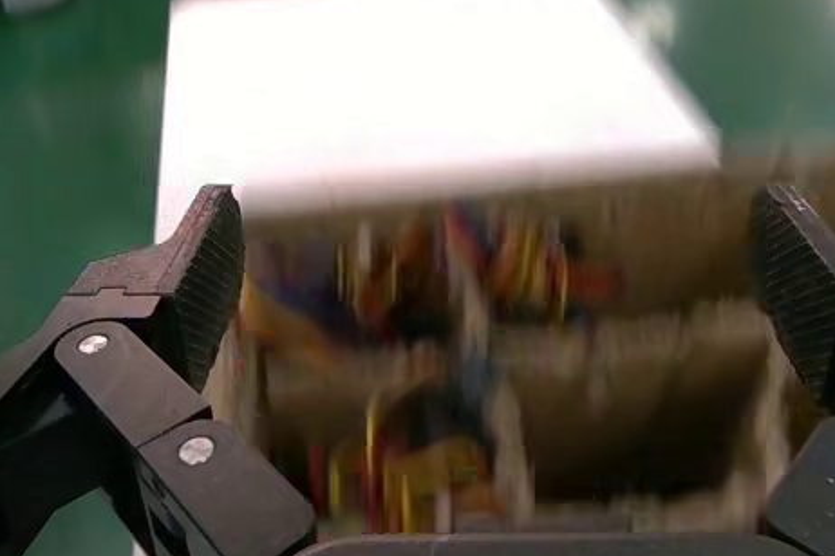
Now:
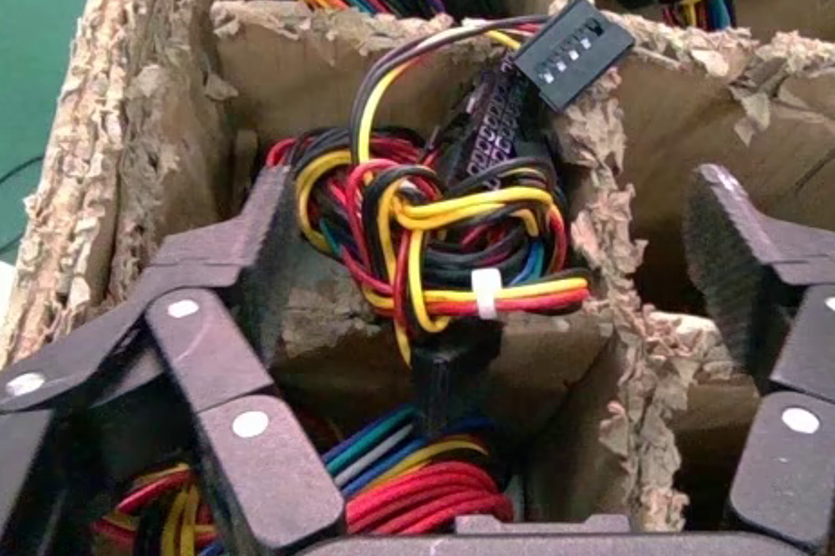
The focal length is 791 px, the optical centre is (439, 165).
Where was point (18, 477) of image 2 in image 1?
on the gripper
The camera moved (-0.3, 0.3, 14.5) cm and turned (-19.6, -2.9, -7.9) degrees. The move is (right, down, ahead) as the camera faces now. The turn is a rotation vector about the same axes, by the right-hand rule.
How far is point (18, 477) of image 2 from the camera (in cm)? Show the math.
Same point in image 1: it moves with the camera, so can't triangulate
Depth ~ 7.8 cm
